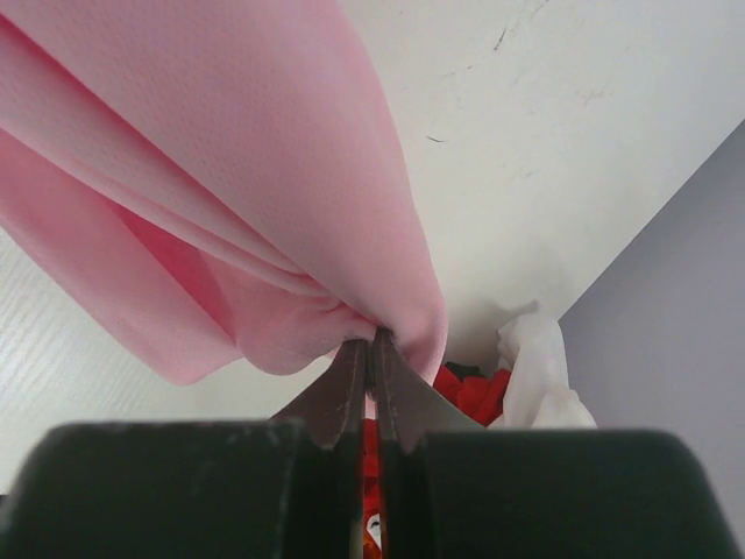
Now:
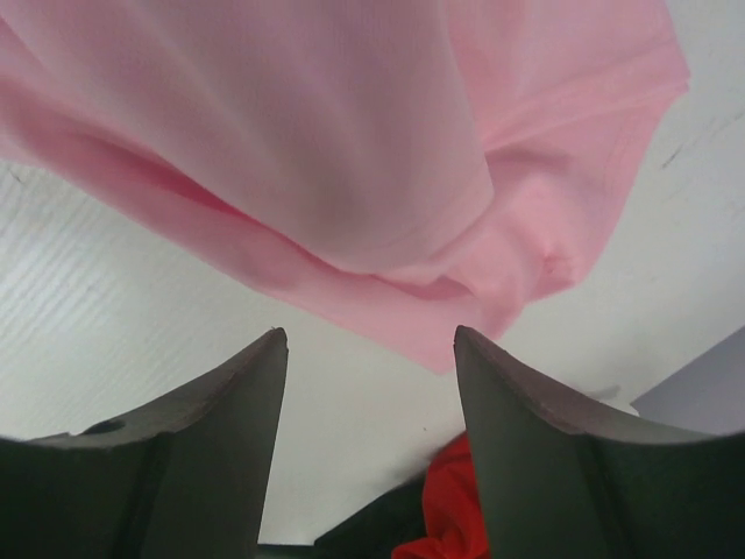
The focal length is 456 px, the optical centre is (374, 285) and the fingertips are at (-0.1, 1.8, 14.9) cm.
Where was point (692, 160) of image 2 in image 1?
[520, 42]
